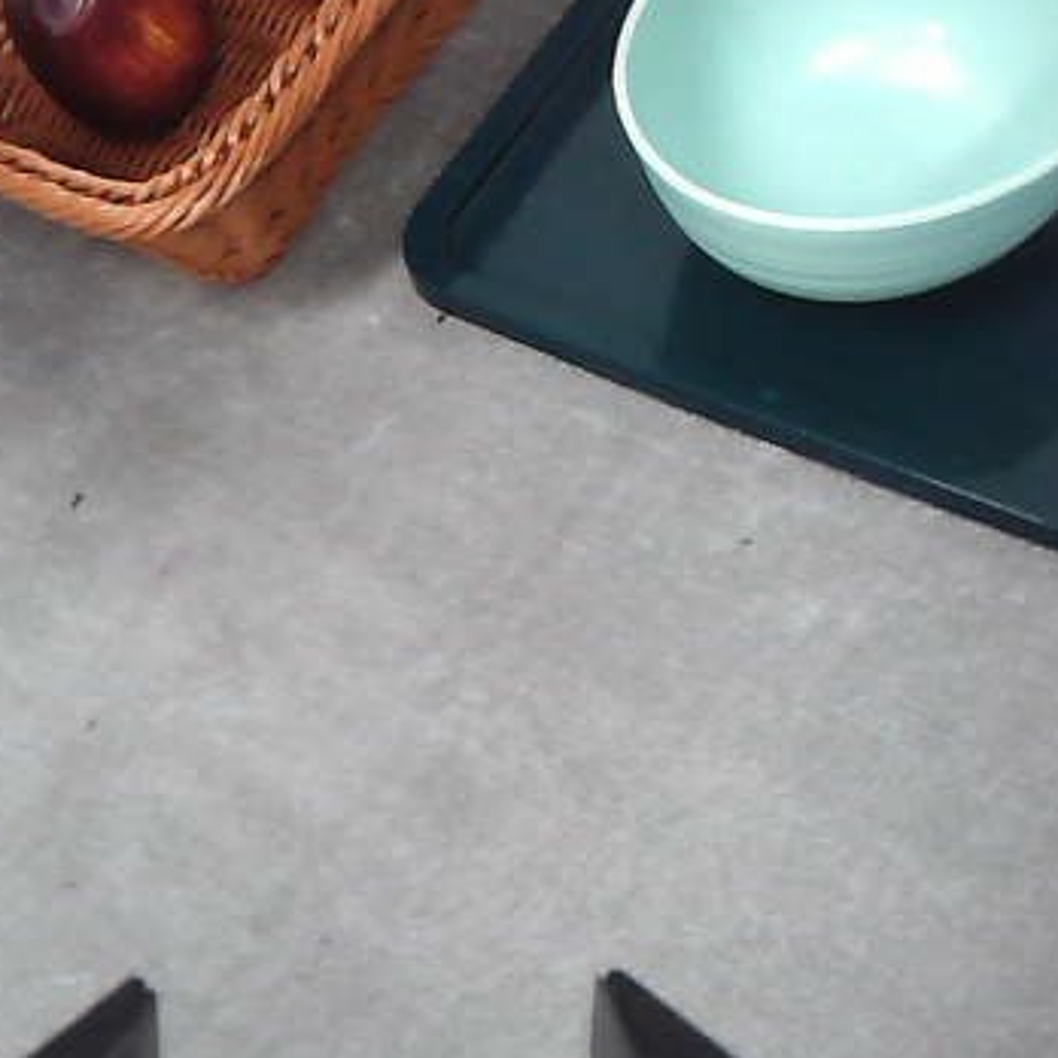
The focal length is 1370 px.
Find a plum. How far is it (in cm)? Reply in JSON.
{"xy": [107, 34], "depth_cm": 42.2}
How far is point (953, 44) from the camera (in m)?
0.366
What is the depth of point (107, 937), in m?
0.348
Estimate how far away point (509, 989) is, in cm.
31.2
